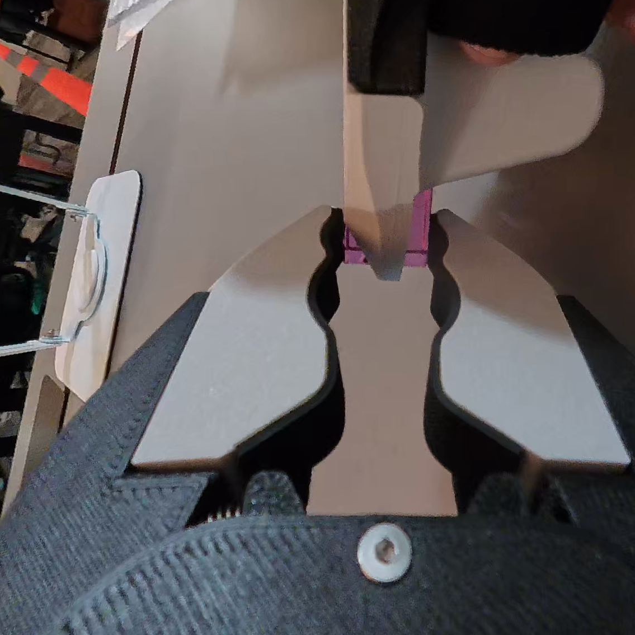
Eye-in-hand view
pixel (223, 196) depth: 0.33 metres.
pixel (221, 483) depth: 0.07 metres.
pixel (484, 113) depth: 0.09 metres.
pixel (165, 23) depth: 0.45 metres.
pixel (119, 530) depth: 0.07 metres.
